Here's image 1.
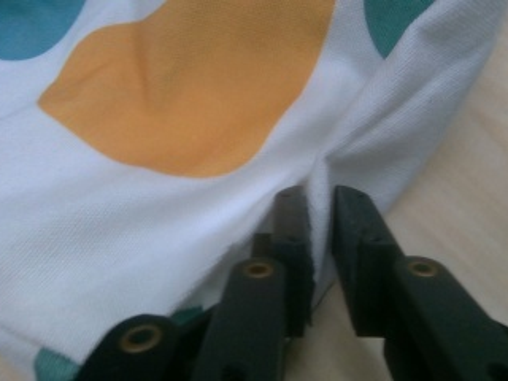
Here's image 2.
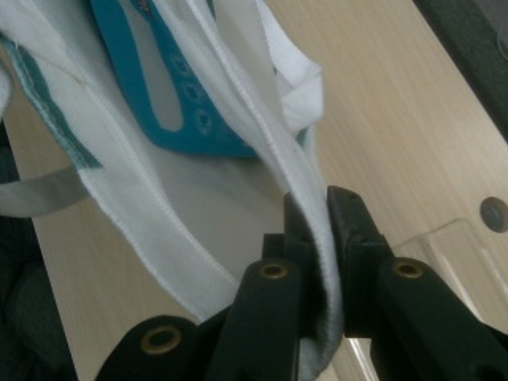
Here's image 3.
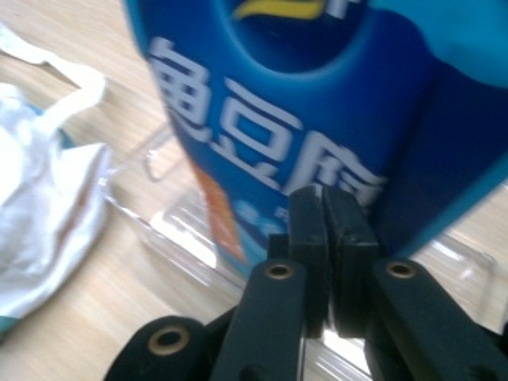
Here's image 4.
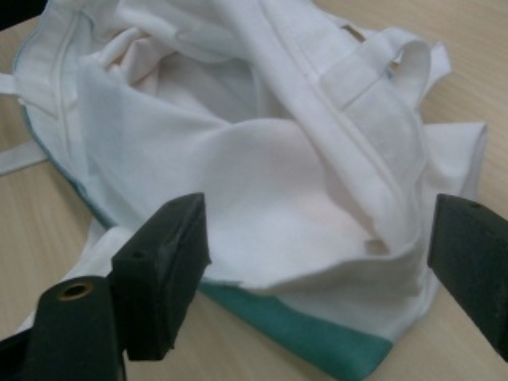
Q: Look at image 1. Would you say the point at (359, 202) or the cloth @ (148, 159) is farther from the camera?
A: The more distant is the cloth @ (148, 159).
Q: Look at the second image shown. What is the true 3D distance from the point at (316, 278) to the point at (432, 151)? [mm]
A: That's roughly 441 millimeters.
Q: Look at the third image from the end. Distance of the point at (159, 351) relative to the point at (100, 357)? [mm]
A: Around 349 millimeters.
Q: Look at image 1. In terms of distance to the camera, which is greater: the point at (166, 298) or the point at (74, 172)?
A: The more distant is the point at (74, 172).
